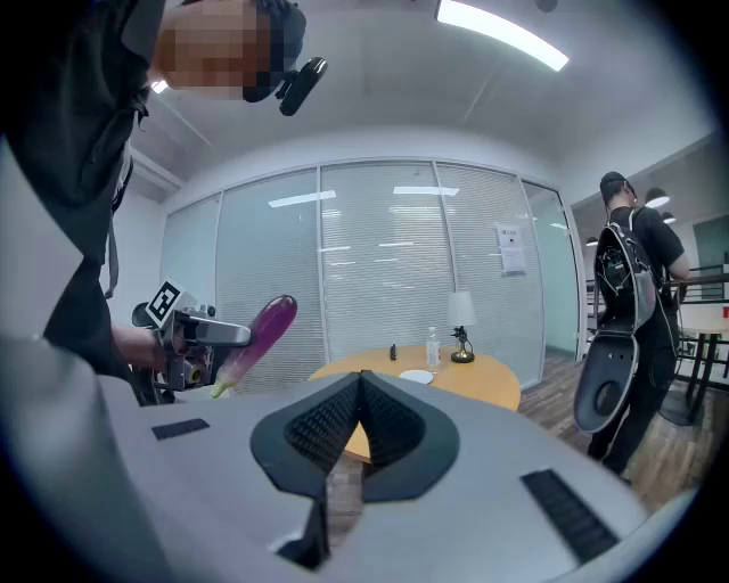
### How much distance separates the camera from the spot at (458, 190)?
1.42 metres.

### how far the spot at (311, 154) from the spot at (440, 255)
1.64 metres.

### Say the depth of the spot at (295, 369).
1.39 metres.

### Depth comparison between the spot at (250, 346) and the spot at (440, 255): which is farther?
The spot at (440, 255).

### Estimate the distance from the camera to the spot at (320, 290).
1.40 metres.

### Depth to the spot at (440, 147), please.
1.45 metres.

